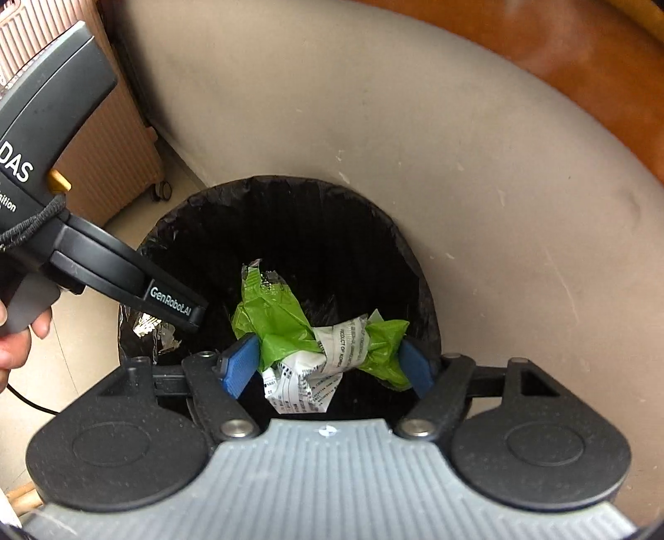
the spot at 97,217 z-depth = 67.7 cm
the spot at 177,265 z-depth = 33.7 cm
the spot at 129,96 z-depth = 53.5 cm
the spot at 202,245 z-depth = 35.2 cm
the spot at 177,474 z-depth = 4.0 cm
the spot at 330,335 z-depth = 14.9 cm
